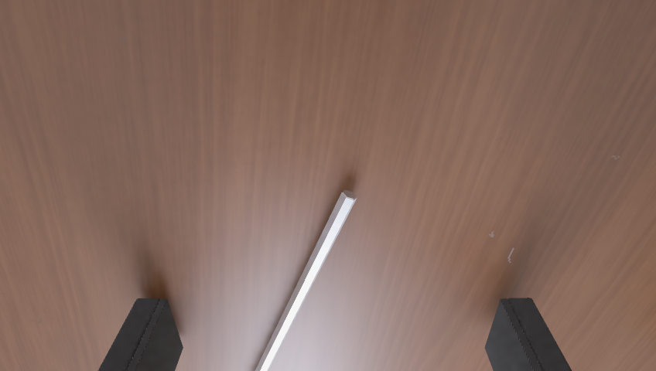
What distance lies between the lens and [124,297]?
0.105 metres

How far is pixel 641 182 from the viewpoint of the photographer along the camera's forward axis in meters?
0.090

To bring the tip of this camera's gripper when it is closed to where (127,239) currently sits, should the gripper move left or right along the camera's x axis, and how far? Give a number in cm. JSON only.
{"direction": "left", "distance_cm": 5.0}

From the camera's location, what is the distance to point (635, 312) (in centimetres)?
11.3

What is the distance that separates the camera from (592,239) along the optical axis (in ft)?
0.323

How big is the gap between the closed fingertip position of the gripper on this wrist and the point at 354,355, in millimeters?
20

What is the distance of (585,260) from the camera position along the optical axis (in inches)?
4.01

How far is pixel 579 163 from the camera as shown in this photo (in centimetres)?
8.7

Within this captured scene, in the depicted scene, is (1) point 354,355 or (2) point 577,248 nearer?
(2) point 577,248

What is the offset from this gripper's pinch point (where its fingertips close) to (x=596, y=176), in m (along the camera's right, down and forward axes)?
(0.059, -0.040, -0.019)

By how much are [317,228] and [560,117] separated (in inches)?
2.26

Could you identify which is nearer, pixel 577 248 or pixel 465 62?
pixel 465 62

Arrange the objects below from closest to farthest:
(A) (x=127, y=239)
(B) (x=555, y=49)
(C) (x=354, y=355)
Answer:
(B) (x=555, y=49) → (A) (x=127, y=239) → (C) (x=354, y=355)

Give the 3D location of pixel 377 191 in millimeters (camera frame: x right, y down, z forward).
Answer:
(11, 1, 90)

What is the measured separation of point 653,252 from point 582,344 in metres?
0.037

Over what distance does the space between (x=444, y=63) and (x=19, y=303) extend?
0.399 feet

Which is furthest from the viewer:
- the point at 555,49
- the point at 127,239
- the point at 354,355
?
the point at 354,355

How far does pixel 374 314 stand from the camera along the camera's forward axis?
0.111 m

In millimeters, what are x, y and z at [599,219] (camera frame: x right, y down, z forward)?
(66, 8, 95)

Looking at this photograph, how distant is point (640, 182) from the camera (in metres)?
0.090

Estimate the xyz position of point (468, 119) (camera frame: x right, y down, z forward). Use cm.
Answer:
(2.9, -1.4, 8.1)

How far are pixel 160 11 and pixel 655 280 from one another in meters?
0.136

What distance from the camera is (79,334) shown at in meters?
0.112

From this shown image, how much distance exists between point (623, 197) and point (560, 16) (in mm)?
48

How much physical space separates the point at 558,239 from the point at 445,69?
54 millimetres

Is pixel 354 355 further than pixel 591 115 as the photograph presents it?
Yes
